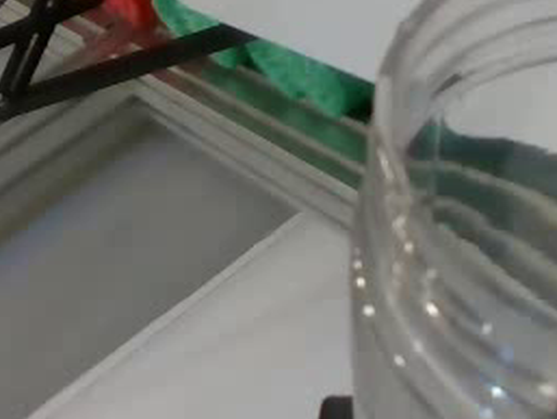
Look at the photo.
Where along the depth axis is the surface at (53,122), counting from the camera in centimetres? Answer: about 114.2 centimetres
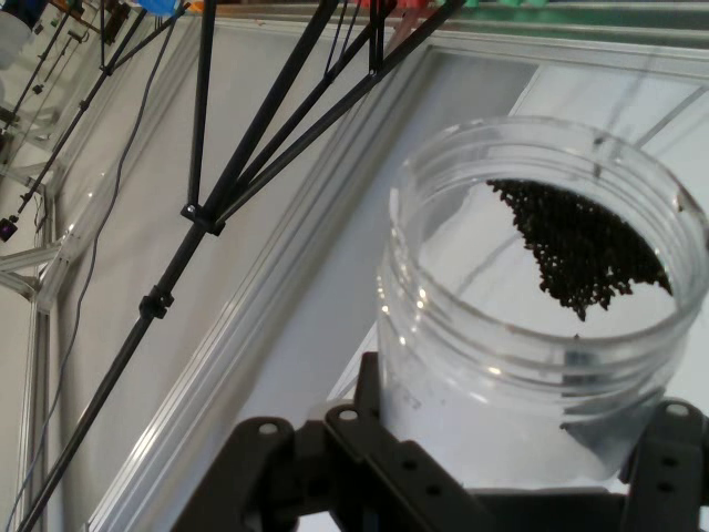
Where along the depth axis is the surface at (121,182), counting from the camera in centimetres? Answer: about 297.6 centimetres
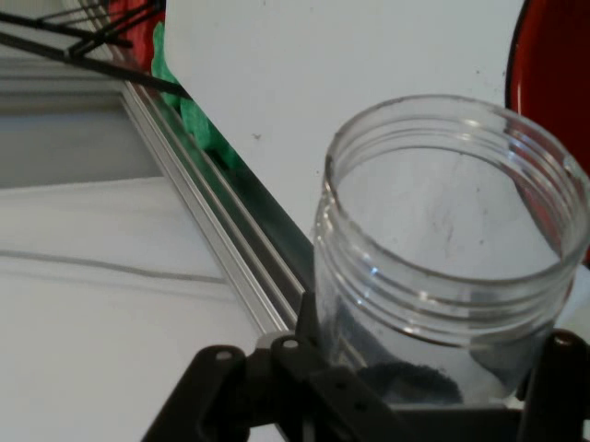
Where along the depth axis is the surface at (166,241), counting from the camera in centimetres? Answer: about 79.1 centimetres
